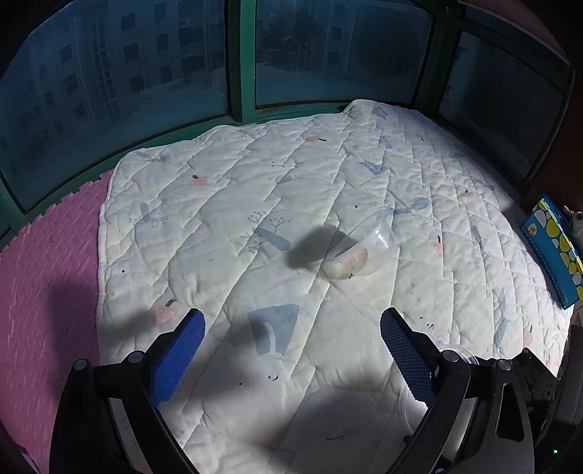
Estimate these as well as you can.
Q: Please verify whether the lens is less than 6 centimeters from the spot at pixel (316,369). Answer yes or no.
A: no
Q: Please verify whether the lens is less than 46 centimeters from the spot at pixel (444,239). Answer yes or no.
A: yes
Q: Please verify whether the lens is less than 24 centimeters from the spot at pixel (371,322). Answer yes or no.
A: yes
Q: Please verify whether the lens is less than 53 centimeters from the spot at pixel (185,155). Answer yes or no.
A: yes
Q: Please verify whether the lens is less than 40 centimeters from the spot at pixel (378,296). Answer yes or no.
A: yes
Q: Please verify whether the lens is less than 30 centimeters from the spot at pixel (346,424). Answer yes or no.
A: yes
